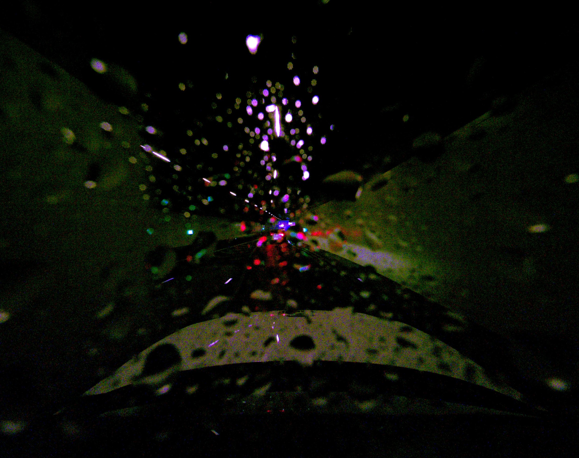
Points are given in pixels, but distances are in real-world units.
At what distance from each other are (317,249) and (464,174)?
12.2 meters

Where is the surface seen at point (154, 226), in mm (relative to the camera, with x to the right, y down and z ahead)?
(-1959, -35, 3230)

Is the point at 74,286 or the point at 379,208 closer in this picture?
the point at 74,286

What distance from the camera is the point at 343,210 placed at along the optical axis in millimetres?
10492

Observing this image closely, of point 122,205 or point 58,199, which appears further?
point 122,205

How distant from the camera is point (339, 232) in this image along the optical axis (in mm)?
11090

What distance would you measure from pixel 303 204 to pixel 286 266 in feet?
41.0

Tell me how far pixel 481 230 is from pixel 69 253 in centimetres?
499

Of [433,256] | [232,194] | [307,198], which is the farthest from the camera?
[232,194]

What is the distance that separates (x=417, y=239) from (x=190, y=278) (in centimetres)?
637

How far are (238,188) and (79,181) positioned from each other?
17.3 m

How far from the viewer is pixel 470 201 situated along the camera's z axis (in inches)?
130

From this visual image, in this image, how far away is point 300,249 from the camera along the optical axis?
1619 centimetres

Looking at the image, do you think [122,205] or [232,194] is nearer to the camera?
[122,205]

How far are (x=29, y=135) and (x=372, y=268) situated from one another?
768 cm

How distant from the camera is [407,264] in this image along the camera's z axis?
5.14 meters

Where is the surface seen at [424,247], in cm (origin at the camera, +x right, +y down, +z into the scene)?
(280, 38, 449)

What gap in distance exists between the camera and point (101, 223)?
2.47 meters

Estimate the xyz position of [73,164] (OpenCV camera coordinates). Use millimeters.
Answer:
(-2117, -623, 2191)

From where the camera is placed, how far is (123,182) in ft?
9.13

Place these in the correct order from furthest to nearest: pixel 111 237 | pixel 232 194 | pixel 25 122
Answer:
pixel 232 194 > pixel 111 237 > pixel 25 122

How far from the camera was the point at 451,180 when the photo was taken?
3659 millimetres

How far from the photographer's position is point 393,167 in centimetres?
572
